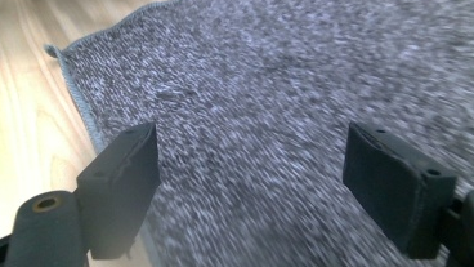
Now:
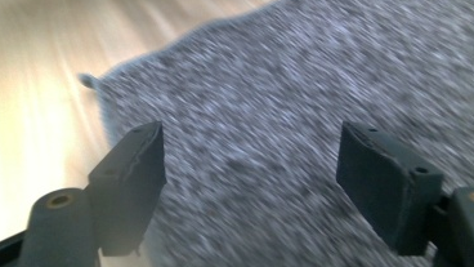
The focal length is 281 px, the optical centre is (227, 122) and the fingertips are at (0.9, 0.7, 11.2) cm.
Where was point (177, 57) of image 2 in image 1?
[122, 31]
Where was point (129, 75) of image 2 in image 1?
[84, 46]
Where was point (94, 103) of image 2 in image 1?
[58, 68]
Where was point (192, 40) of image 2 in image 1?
[134, 18]
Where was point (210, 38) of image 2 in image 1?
[147, 15]
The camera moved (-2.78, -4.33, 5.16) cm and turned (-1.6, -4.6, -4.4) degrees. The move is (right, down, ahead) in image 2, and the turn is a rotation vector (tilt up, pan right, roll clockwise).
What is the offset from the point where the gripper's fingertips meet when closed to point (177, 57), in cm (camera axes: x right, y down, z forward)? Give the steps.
In image 1: (122, 31)
Lens distortion: small
Without the rotation = (122, 31) rotated by (1.6, 4.6, 4.4) degrees = (153, 18)
Disparity in y = 18 - 57 = -39 px
Pixels from centre = 18 - 122 = -104 px
Depth = (focal length · move down - pixels from centre · move ahead) / disparity = (281 · (-4.33) - (-104) · 5.16) / (-39) = (-1216.73 - (-536.64)) / (-39) = -680.09 / (-39) = 17.4 cm
Right of the camera = (x - centre x) · depth / focal length = (177 - 227) · 17.4 / 281 = -3.1 cm
Down from the camera = (y - centre y) · depth / focal length = (57 - 122) · 17.4 / 281 = -4.0 cm
Offset = (right, down, depth) - fingertips = (-3.1, -4.0, 17.4) - (0.9, 0.7, 11.2) = (-4.0, -4.7, 6.2) cm
Is that point where the fingertips would close? no
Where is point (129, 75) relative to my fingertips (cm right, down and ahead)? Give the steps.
In image 1: (84, 46)
Lens distortion: small
Without the rotation = (84, 46) rotated by (1.6, 4.6, 4.4) degrees = (117, 31)
Disparity in y = 31 - 75 = -44 px
Pixels from centre = 31 - 122 = -91 px
Depth = (focal length · move down - pixels from centre · move ahead) / disparity = (281 · (-4.33) - (-91) · 5.16) / (-44) = (-1216.73 - (-469.56)) / (-44) = -747.17 / (-44) = 17.0 cm
Right of the camera = (x - centre x) · depth / focal length = (129 - 227) · 17.0 / 281 = -5.9 cm
Down from the camera = (y - centre y) · depth / focal length = (75 - 122) · 17.0 / 281 = -2.8 cm
Offset = (right, down, depth) - fingertips = (-5.9, -2.8, 17.0) - (0.9, 0.7, 11.2) = (-6.8, -3.5, 5.8) cm
Is that point where the fingertips would close? no
